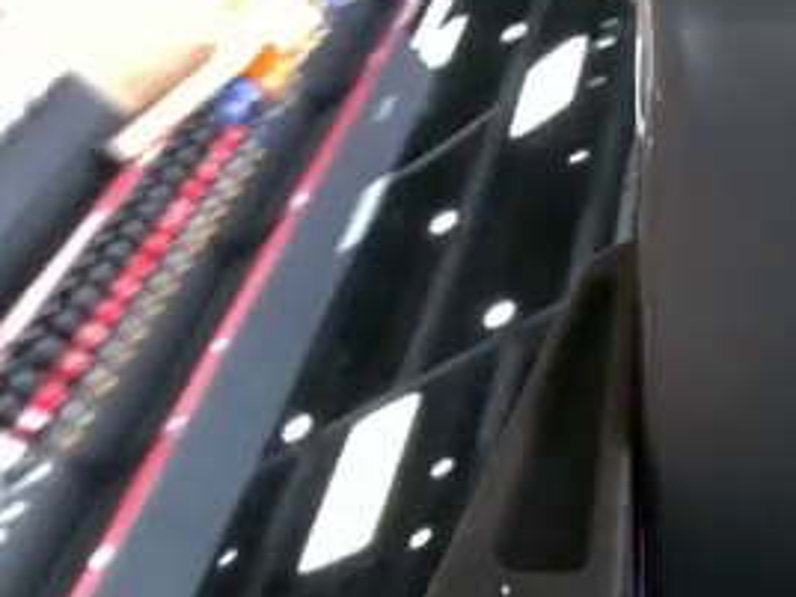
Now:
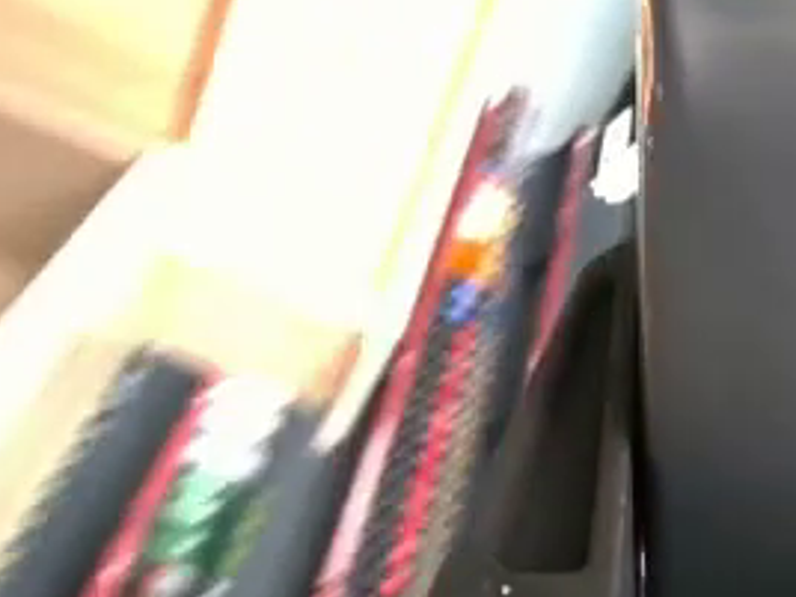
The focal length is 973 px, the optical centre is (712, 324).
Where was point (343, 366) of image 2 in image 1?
[169, 80]
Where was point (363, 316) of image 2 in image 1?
[213, 36]
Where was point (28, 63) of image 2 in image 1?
out of view
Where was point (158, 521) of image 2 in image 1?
out of view
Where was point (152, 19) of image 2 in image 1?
out of view
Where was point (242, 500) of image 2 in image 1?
out of view
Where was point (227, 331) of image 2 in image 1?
out of view
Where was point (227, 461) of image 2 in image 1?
out of view
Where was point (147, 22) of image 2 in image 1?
out of view
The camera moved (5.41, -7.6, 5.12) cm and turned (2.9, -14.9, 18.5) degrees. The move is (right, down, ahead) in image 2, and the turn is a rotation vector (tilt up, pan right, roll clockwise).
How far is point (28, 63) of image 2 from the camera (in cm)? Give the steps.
Match in image 1: out of view, so can't triangulate
Depth by eye ≈ 61.9 cm
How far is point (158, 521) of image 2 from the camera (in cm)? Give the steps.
Match in image 1: out of view, so can't triangulate
Depth by eye ≈ 236.7 cm
